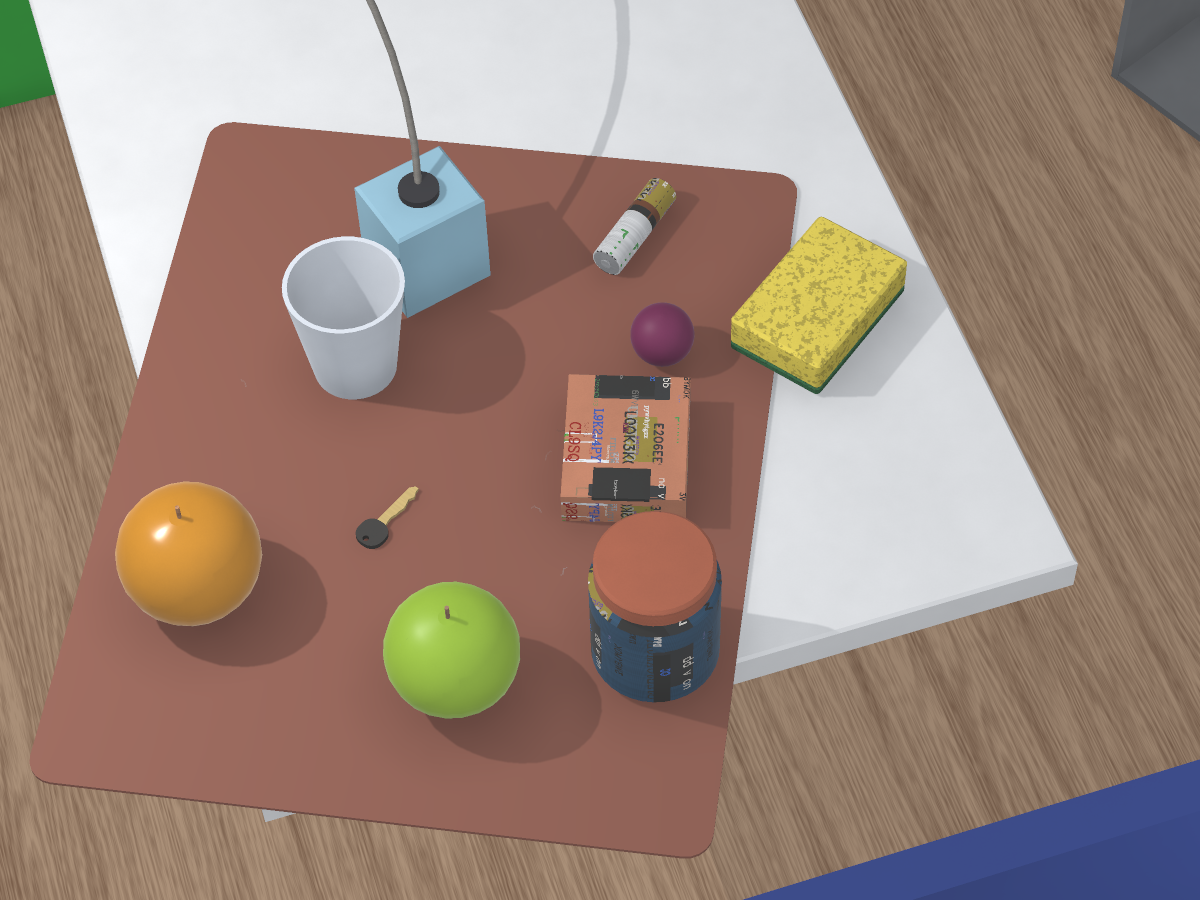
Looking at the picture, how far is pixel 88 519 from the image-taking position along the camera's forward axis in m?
2.71

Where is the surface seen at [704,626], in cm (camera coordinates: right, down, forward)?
(5.8, 9.8, 158.7)

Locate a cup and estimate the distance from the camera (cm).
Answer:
[347,300], 177.0 cm

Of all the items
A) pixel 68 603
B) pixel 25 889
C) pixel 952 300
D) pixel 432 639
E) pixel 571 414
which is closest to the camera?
pixel 432 639

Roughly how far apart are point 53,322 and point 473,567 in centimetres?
126.0

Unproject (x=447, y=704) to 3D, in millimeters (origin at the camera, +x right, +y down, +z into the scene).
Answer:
(-85, 142, 1594)

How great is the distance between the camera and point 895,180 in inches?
115.40

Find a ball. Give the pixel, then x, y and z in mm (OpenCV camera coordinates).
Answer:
(662, 334), at (38, -71, 1746)

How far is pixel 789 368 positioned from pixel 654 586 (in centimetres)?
24.3

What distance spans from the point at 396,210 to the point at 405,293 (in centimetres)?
5.7

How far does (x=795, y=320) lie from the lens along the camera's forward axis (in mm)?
1758

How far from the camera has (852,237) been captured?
1794mm

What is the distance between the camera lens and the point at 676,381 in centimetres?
173.6

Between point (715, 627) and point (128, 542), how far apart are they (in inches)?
13.34

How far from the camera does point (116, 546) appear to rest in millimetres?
1645

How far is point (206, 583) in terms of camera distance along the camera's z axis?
1622mm

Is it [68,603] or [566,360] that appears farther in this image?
[68,603]

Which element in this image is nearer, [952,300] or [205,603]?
[205,603]

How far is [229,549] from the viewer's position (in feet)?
5.34
